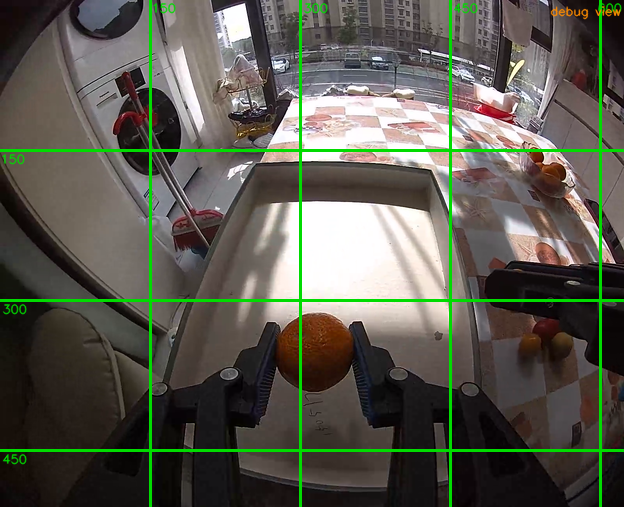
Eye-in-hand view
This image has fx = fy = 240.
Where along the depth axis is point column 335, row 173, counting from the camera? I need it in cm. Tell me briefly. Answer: It's about 26.0 centimeters away.
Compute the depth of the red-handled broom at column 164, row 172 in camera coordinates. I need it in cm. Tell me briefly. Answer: Its depth is about 56.0 centimeters.
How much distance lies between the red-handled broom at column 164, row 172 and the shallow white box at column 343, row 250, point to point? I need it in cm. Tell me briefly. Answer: It's about 62.8 centimeters.
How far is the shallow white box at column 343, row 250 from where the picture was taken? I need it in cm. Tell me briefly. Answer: 22.1 centimeters or so.
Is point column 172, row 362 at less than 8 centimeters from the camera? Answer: nope
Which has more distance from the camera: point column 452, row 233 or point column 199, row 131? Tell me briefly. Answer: Point column 199, row 131 sits farther back.
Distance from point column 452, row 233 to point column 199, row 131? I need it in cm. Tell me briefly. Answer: Approximately 195.7 centimeters.
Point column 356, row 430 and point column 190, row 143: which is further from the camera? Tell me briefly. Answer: Point column 190, row 143.
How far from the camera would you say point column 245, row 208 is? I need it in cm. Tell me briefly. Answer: Close to 24.8 centimeters.
